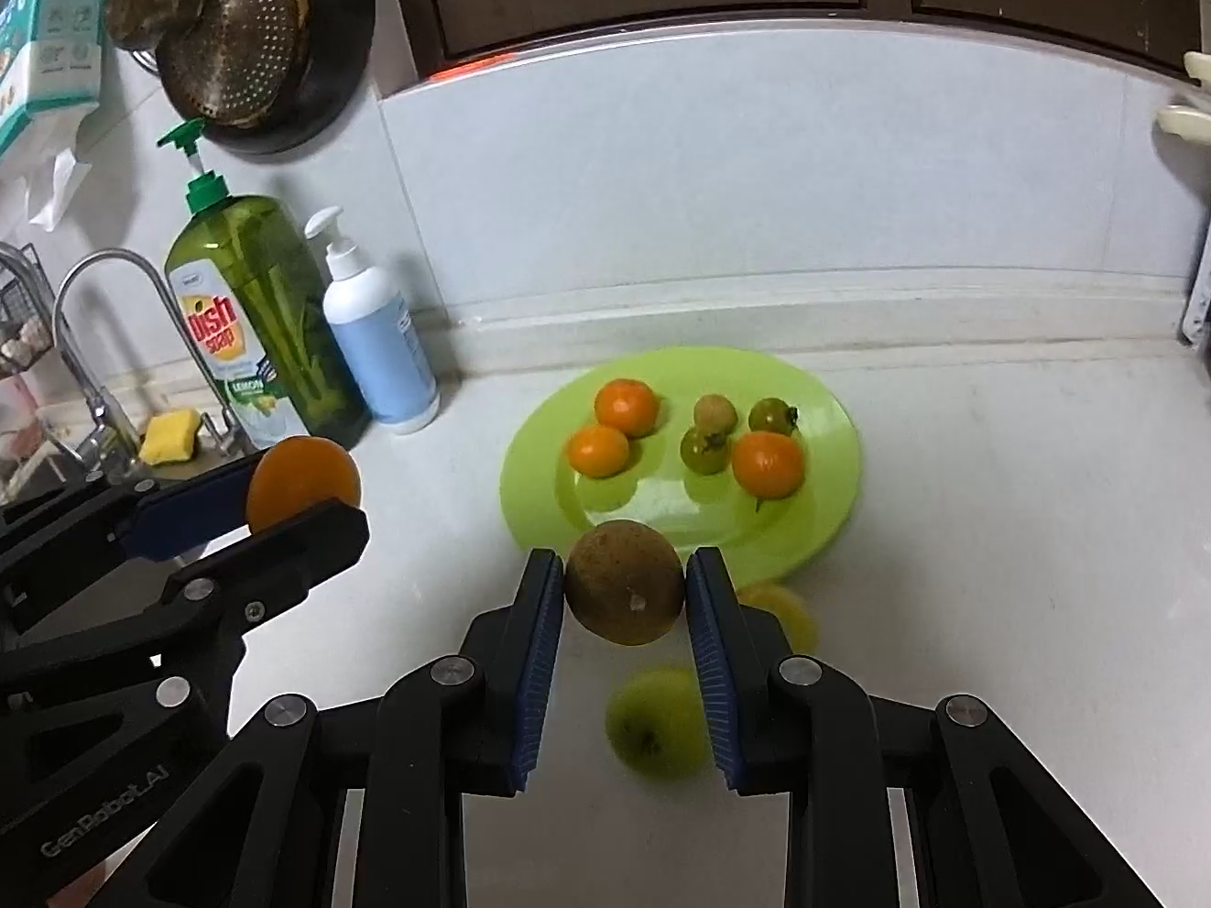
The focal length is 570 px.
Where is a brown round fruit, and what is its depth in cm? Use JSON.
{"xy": [626, 582], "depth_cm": 11.5}
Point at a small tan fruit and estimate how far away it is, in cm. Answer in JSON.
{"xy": [714, 412], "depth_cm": 35.8}
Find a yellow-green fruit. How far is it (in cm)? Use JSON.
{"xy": [658, 717], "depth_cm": 19.4}
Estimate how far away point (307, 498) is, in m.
0.124
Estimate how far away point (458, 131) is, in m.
0.369
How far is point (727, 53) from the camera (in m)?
0.318
